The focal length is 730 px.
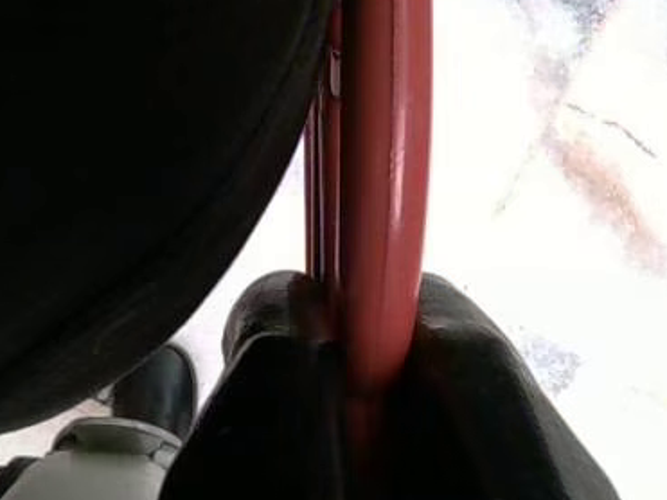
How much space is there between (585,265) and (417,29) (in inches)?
26.09

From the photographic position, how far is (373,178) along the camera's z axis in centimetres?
6.8

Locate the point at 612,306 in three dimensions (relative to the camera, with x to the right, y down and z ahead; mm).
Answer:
(254, 52, 694)

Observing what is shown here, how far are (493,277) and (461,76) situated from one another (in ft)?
0.615

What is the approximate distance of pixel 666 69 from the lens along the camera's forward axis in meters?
0.713

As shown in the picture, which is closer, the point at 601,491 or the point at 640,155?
the point at 601,491

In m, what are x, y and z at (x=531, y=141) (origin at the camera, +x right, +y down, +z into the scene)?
(0.181, -0.100, 0.689)

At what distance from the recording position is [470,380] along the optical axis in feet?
0.217

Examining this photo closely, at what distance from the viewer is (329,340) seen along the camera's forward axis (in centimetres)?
7.4

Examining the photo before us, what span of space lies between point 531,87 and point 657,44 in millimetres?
131

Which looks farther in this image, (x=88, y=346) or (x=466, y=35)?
(x=466, y=35)

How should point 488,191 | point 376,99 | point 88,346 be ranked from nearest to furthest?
point 376,99, point 88,346, point 488,191

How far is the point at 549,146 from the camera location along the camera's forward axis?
691mm

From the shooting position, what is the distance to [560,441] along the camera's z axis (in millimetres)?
68

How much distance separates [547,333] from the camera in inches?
26.87

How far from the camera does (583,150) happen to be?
696mm

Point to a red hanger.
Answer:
(383, 92)
